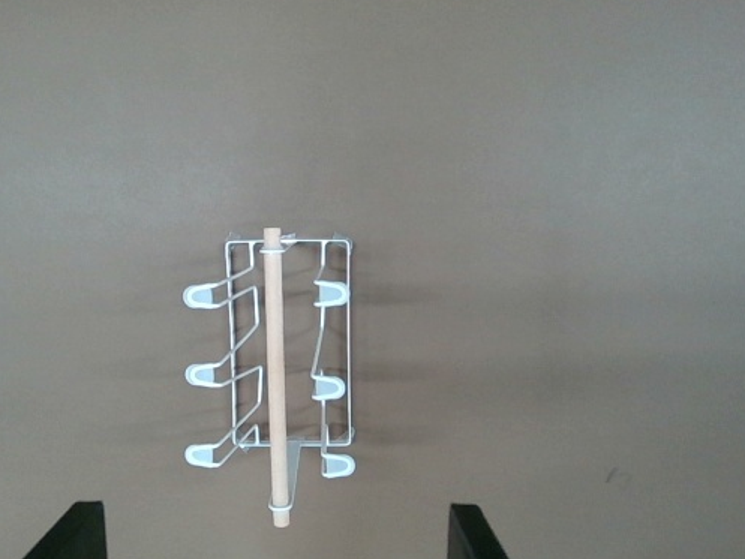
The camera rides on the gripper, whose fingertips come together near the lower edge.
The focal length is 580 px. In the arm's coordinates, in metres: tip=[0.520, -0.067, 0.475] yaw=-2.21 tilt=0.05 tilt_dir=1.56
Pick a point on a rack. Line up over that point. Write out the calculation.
Rack: at (329, 387)
Where the gripper would land: (321, 327)
Offset right in the image ~ 0.010 m
Offset up in the image ~ -0.031 m
Image right, in the arm's axes = (cos(yaw), sin(yaw)) = (cos(-2.21), sin(-2.21)) = (-0.597, -0.803)
Image up, in the arm's axes = (-sin(yaw), cos(yaw)) = (0.803, -0.597)
Move = offset right * image right + offset up * image up = 0.010 * (-0.597, -0.803) + (-0.031) * (0.803, -0.597) = (-0.031, 0.010) m
New position = tip + move = (0.520, -0.067) + (-0.031, 0.010) = (0.489, -0.057) m
Length of the move = sqrt((-0.031)**2 + 0.010**2) = 0.033 m
Lined up before the move (within 0.02 m)? 0.033 >= 0.02, so no
